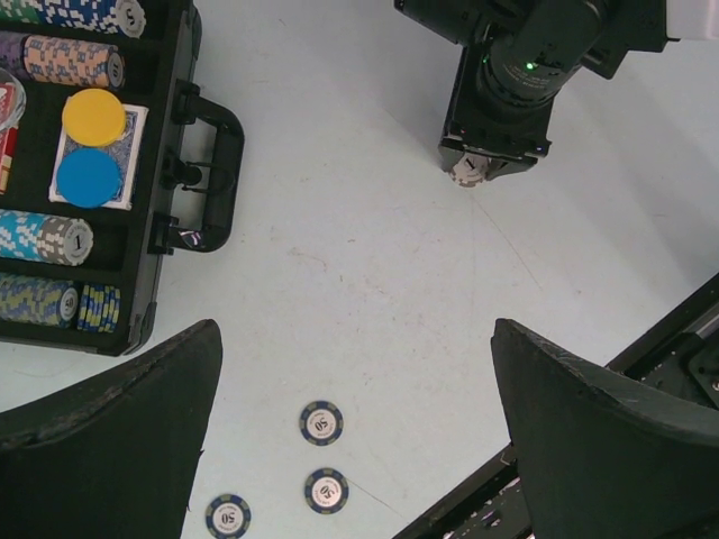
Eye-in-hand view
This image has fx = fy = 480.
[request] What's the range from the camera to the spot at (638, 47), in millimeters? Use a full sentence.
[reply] The distance from the camera to the spot at (638, 47) is 225 mm.
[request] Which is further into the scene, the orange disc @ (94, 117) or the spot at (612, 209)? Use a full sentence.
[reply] As for the orange disc @ (94, 117) and the spot at (612, 209), the farther away is the spot at (612, 209).
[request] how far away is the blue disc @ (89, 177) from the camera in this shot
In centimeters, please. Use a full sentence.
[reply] Relative to the camera, the blue disc @ (89, 177) sits at a depth of 39.7 cm.
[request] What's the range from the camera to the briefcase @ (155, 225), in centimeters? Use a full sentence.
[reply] The briefcase @ (155, 225) appears at a camera distance of 40.9 cm.
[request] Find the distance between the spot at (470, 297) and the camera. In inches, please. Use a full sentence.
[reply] The estimated depth of the spot at (470, 297) from the camera is 18.3 in.
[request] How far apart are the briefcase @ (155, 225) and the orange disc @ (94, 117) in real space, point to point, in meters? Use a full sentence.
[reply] Between the briefcase @ (155, 225) and the orange disc @ (94, 117), the distance is 0.102 m.
